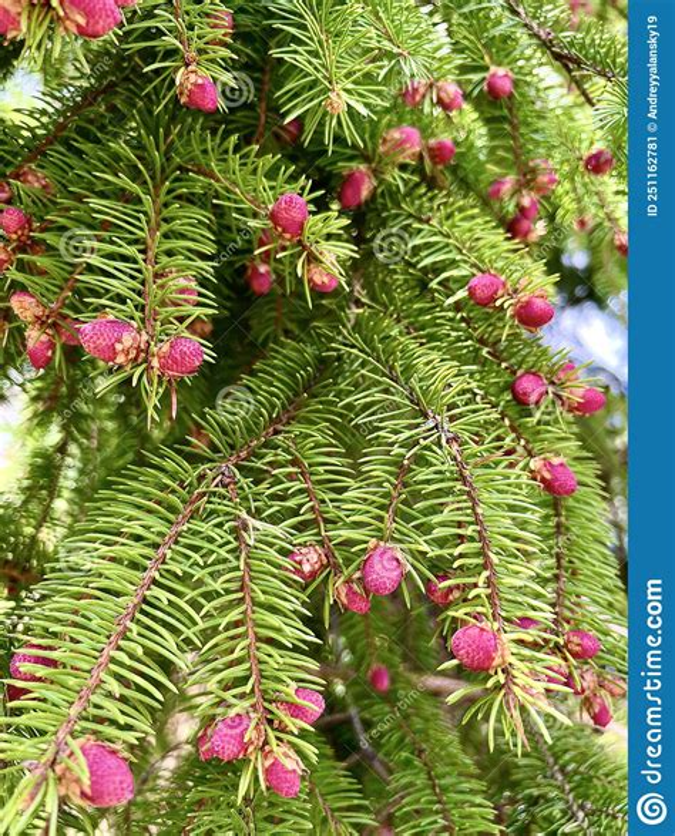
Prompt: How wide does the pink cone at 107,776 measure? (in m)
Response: I'd say 0.015m.

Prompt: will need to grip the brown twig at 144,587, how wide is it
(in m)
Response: About 0.003m, judging by the image.

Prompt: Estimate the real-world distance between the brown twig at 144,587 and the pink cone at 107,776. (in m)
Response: Just about 0.065m.

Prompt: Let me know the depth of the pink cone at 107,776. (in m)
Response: 0.306m, roughly.

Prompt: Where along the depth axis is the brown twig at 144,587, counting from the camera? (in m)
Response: Roughly 0.359m from the viewpoint.

